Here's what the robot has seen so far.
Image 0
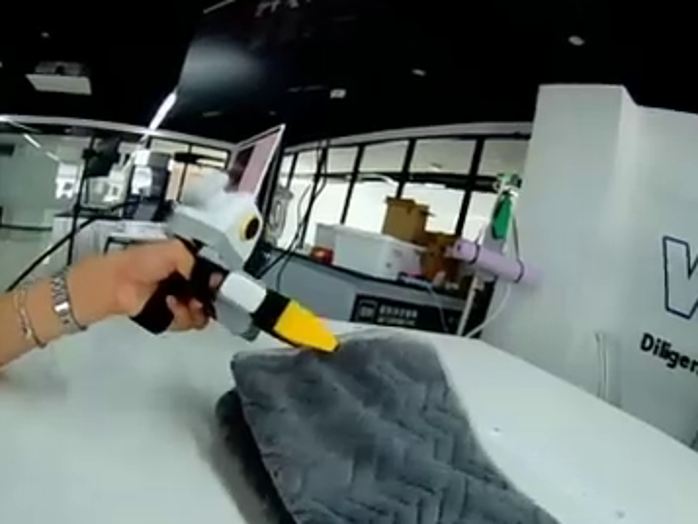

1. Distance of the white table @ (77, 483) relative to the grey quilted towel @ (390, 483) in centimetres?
approx. 20.8 cm
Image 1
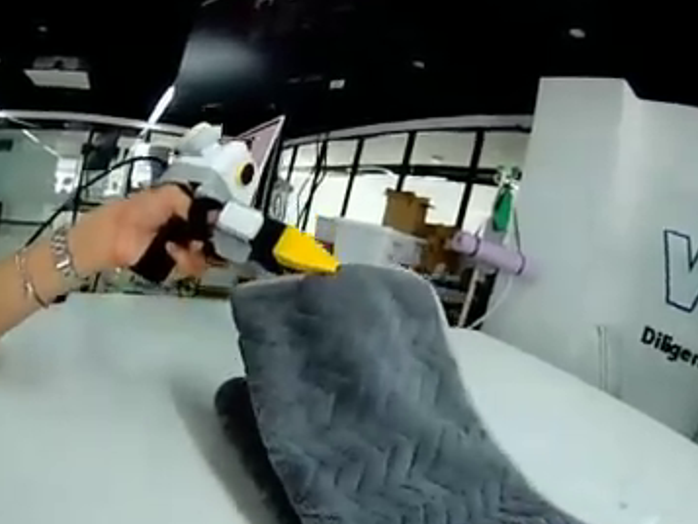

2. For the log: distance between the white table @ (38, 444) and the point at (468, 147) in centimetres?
approx. 420.8 cm
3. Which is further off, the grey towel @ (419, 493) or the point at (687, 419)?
the point at (687, 419)
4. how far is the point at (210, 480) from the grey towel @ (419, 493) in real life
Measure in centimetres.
approx. 14.0 cm
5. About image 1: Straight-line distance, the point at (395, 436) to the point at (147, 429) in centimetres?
approx. 19.3 cm
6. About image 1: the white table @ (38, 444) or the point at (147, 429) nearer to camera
the white table @ (38, 444)
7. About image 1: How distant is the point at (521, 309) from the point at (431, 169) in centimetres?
approx. 222.6 cm
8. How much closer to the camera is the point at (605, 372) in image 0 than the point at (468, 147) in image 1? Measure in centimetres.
178.8 cm
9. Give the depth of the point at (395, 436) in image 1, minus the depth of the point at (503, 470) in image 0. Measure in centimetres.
-12.3 cm
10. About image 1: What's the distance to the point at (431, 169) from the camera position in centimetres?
approx. 431.8 cm
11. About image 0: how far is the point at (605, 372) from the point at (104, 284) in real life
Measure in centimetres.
approx. 266.9 cm
